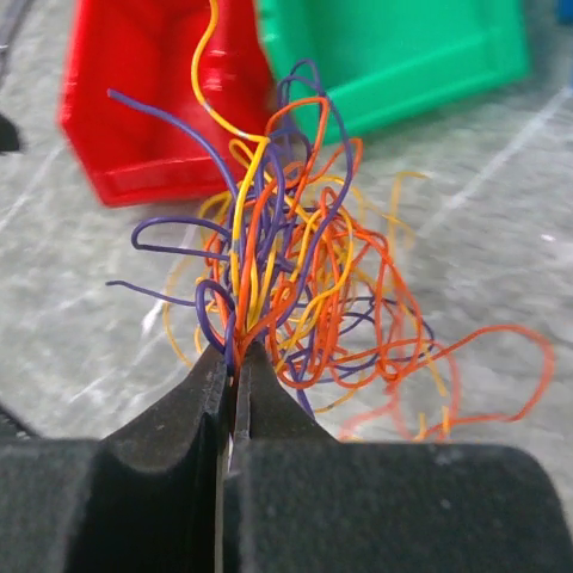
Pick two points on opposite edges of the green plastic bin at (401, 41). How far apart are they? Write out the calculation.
True span ≈ 13.0 cm
Edge pixels: (272, 68), (528, 68)
Span in the image = 528 - 272 = 256 px
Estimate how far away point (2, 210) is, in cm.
46.0
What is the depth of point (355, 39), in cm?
33.8
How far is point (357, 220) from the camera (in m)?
0.314
